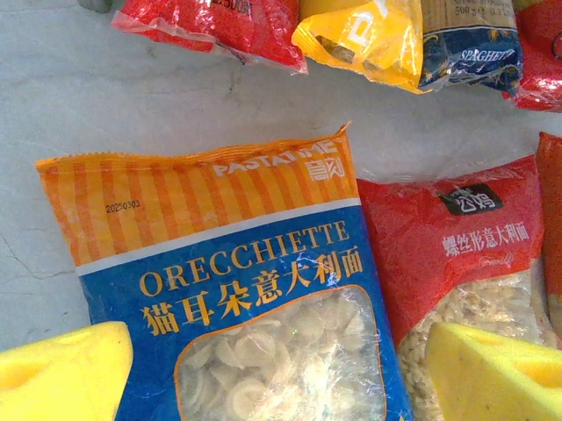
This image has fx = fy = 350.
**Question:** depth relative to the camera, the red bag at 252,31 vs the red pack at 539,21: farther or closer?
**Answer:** Closer

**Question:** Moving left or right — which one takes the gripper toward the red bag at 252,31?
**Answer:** Left

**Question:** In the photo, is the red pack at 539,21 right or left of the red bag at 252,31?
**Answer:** Right

